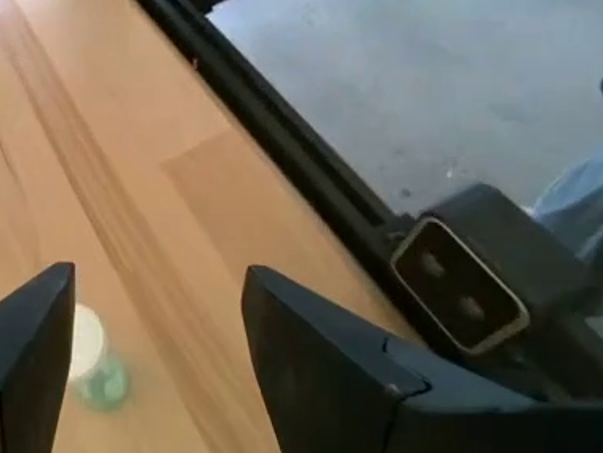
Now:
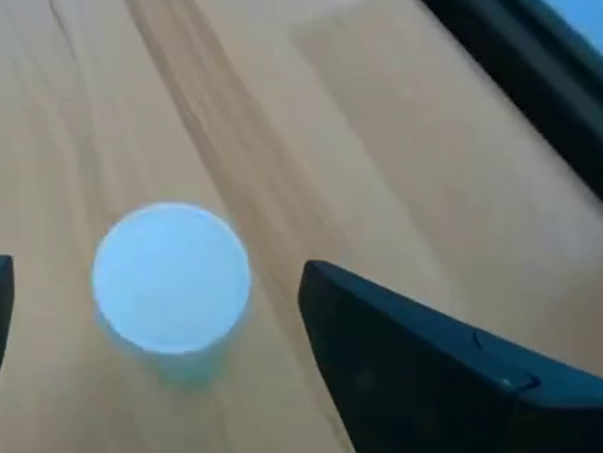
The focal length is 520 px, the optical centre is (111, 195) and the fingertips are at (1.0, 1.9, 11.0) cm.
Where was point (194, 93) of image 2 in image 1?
[101, 213]
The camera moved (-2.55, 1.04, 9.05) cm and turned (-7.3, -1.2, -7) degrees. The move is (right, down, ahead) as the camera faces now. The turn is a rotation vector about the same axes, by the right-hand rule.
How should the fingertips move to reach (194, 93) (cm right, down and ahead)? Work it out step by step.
Same point in image 1: (101, 213)
Lens distortion: small
Corrected for the turn = (101, 213) rotated by (7.3, 1.2, 7) degrees = (114, 146)
Disparity in x = 114 - 194 = -80 px
Pixels from centre = 114 - 111 = 3 px
Depth = (focal length * move right - pixels from centre * move ahead) / disparity = (520 * (-2.55) - 3 * 9.05) / (-80) = (-1326 - 27.15) / (-80) = -1353.15 / (-80) = 16.9 cm
Right of the camera = (x - centre x) * depth / focal length = (194 - 111) * 16.9 / 520 = 2.7 cm
Down from the camera = (y - centre y) * depth / focal length = (93 - 195) * 16.9 / 520 = -3.3 cm
From the fingertips = (right, down, depth) - fingertips = (2.7, -3.3, 16.9) - (1.0, 1.9, 11.0) = (1.7, -5.2, 5.9) cm
If I closed now, would that point be between the fingertips? no
